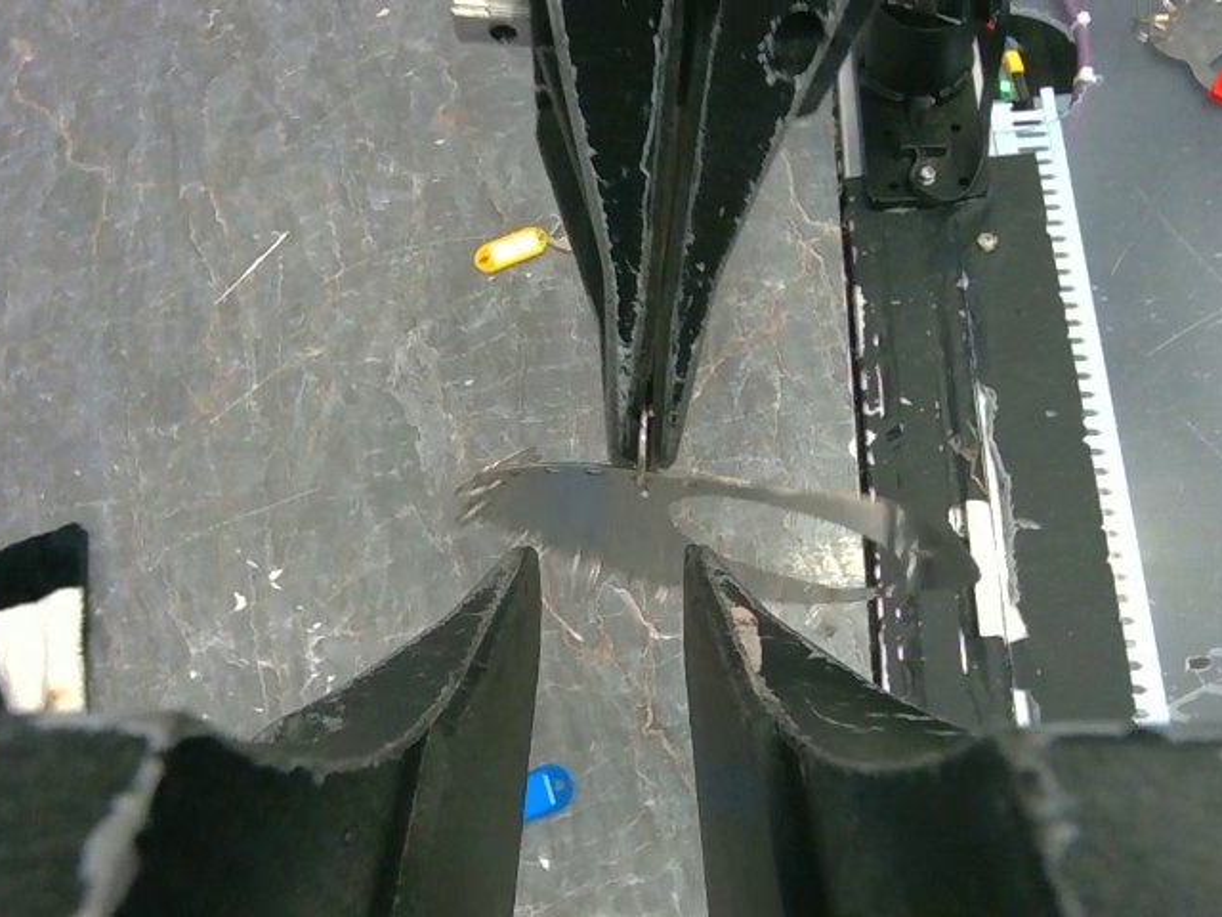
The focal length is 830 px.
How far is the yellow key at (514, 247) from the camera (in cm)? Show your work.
Physical size: about 4.9 cm
Endpoints: (476, 264), (546, 234)
Size in pixels = sqrt((546 - 476)^2 + (264 - 234)^2) = 76 px
Depth = focal length * physical size / size in pixels = 830 * 4.9 / 76 = 53.5 cm
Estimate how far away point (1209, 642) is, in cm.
38.4
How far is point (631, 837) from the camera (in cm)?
39.8
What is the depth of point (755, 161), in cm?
12.6
